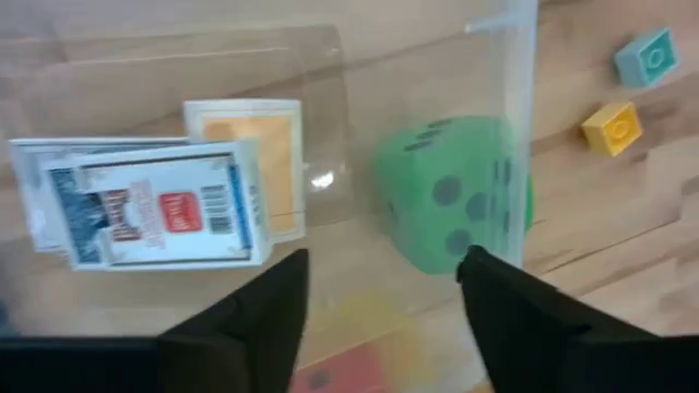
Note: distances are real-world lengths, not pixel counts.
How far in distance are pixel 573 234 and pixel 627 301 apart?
0.125m

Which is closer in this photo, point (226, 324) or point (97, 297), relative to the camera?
point (226, 324)

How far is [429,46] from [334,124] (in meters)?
0.087

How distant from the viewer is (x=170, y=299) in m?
0.255

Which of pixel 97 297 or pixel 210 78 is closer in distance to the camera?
pixel 210 78

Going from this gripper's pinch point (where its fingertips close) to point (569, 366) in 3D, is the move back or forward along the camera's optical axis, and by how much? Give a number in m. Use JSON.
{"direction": "back", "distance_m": 0.049}

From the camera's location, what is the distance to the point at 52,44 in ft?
0.644

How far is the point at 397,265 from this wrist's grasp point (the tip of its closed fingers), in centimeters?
18.8

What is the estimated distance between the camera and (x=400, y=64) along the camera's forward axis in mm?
247

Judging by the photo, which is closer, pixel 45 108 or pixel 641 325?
pixel 45 108

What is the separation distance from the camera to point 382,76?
24.7 cm

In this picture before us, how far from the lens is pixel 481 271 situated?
0.090 m

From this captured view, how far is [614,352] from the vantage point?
2.01 inches

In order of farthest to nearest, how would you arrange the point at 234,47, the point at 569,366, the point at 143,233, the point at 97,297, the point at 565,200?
1. the point at 565,200
2. the point at 97,297
3. the point at 234,47
4. the point at 143,233
5. the point at 569,366

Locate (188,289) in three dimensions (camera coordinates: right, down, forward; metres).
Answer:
(-0.119, 0.066, 0.256)

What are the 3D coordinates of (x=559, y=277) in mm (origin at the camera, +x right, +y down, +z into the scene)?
(202, 76, 342)

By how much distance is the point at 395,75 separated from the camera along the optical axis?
249mm

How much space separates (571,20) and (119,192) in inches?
13.07

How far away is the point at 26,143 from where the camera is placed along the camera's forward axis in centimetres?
19.1

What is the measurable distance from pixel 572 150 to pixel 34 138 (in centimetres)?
39.1

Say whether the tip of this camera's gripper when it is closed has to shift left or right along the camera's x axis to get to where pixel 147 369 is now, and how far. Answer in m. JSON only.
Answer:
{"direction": "left", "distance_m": 0.031}

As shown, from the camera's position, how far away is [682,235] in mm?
369

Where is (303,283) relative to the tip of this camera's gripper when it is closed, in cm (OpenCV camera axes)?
(-2.3, 0.3, -1.6)

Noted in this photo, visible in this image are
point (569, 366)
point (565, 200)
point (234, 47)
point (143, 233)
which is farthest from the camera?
point (565, 200)

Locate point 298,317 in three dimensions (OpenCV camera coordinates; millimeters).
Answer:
(-14, 30, 90)

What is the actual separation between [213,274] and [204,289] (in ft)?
0.045

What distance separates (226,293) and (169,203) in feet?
0.344
